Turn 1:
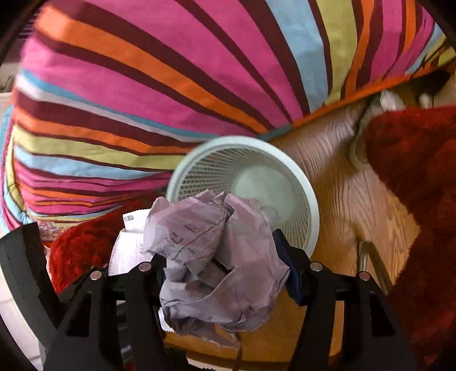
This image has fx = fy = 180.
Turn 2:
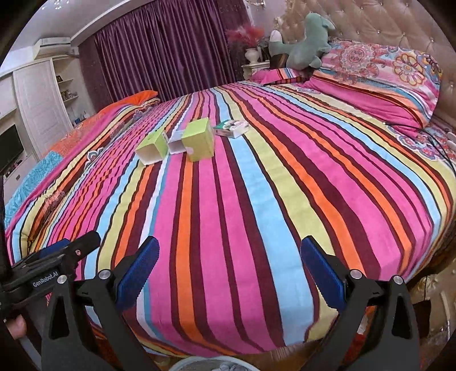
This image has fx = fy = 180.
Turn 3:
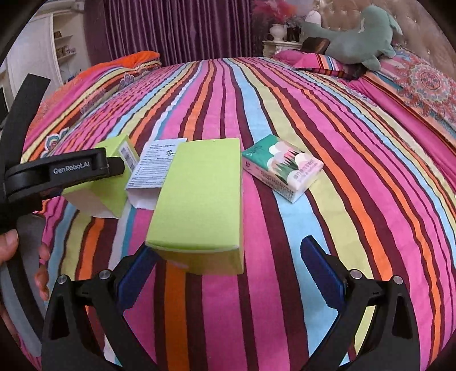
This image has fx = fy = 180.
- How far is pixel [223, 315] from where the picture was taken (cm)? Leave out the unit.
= 9.3
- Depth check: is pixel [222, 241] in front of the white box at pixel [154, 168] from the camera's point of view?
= Yes.
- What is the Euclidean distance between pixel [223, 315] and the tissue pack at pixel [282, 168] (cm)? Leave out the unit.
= 12.5
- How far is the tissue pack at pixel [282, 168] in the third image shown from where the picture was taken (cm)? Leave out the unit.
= 14.8
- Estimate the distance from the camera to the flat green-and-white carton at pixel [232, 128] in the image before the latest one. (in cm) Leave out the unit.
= 36.4
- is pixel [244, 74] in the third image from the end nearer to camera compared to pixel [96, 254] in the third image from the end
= Yes.
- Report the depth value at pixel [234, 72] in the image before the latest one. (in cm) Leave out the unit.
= 235.9
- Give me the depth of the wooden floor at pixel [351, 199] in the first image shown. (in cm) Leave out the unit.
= 37.0
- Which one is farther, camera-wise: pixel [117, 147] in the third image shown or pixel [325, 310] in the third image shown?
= pixel [117, 147] in the third image shown
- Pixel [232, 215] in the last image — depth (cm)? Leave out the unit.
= 8.3
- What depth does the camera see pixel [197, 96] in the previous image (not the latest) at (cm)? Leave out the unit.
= 105.9
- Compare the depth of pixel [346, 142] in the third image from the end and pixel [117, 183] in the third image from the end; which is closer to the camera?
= pixel [117, 183] in the third image from the end
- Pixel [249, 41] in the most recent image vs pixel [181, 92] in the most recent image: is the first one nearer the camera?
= No.
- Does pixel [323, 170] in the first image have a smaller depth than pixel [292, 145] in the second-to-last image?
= No.
